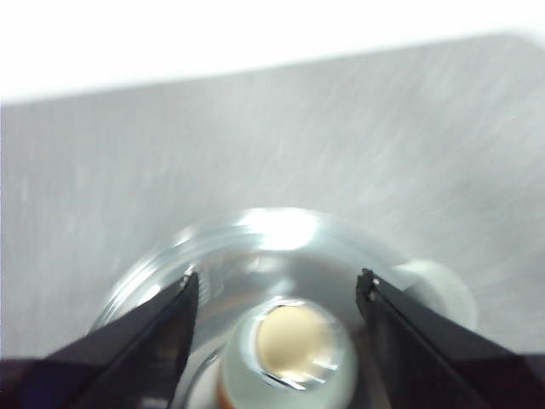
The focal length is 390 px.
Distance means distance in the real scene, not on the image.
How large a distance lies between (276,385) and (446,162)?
45.1cm

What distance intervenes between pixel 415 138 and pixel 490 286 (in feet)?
0.77

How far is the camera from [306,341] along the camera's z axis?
0.598 feet

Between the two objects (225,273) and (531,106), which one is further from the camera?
(531,106)

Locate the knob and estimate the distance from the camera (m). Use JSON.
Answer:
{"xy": [289, 342], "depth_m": 0.182}

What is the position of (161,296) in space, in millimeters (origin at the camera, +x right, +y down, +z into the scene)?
(-33, 26, 109)

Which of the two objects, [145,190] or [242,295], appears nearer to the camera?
[242,295]

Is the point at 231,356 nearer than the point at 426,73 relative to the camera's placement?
Yes

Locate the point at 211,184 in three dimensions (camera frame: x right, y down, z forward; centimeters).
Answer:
(-8.4, -2.6, 48.4)

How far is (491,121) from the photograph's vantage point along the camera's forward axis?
1.966ft

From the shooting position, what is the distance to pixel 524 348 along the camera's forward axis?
1.263ft

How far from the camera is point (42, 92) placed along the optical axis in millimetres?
568

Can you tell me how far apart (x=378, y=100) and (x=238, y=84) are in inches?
8.77

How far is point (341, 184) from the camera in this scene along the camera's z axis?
1.639 ft

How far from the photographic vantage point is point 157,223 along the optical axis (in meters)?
0.44

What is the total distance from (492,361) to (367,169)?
0.47 meters

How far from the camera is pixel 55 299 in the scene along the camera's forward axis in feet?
1.25

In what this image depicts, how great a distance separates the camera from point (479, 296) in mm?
416
